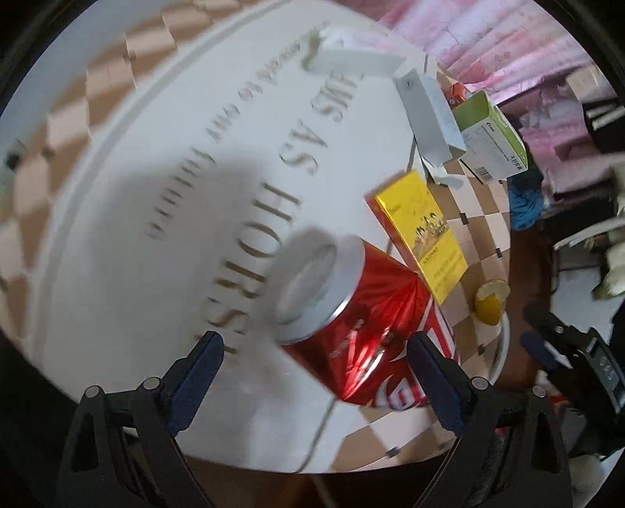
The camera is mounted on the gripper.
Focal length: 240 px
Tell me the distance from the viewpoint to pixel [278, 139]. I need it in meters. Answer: roughly 0.132 meters
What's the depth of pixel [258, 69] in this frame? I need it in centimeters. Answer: roughly 13.1 centimeters
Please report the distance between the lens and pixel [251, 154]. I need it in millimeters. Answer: roughly 125 millimeters
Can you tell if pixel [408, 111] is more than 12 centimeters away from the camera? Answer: yes
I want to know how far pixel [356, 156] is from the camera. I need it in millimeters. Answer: roughly 150 millimeters
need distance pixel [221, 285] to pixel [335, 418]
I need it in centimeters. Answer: roughly 10.5 centimeters
